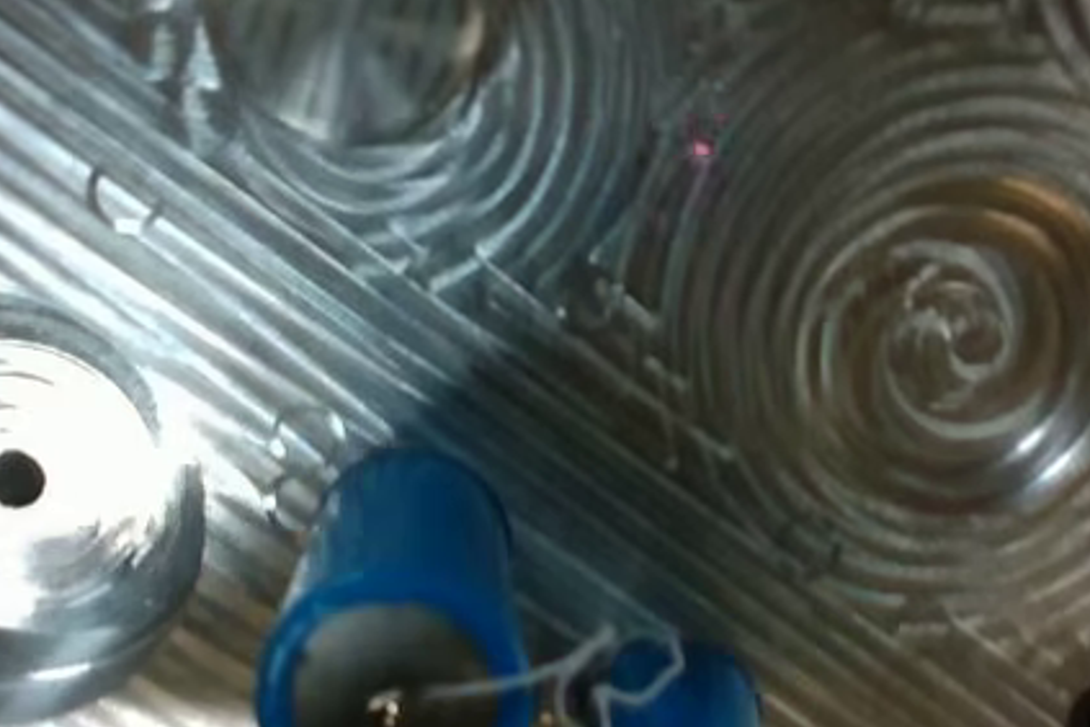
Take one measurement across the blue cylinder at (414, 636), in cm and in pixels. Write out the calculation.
Real size: about 1.6 cm
Opposite edges: (271, 636), (519, 636)
Apparent size = 519 - 271 = 248 px
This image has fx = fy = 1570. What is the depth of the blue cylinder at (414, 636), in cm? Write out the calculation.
Depth = focal length * real size / apparent size = 1570 * 1.6 / 248 = 10.1 cm
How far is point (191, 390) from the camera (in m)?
0.15
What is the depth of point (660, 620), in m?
0.15
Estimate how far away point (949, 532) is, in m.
0.16
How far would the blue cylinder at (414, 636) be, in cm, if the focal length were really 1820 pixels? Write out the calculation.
Depth = focal length * real size / apparent size = 1820 * 1.6 / 248 = 11.7 cm
